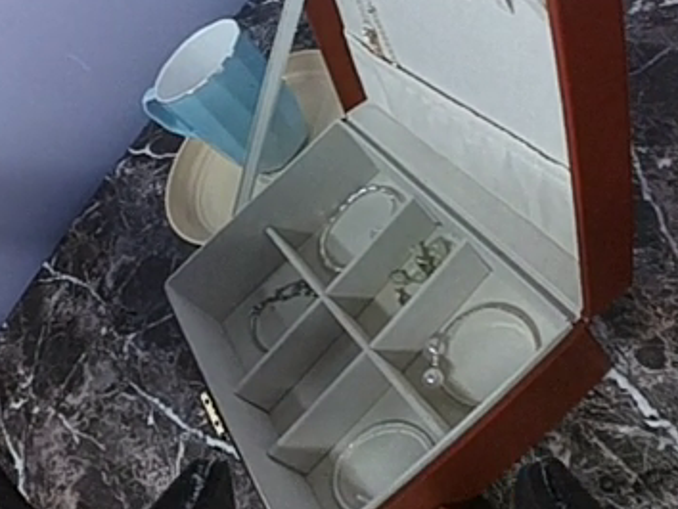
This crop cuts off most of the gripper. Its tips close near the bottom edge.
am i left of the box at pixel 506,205 yes
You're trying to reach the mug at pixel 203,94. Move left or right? left
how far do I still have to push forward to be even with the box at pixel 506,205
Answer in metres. 0.220
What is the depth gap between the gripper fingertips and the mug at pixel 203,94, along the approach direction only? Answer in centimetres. 36.1
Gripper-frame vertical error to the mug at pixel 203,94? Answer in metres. down by 0.066
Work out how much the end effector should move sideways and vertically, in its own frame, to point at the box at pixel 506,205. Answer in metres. right by 0.067; down by 0.073
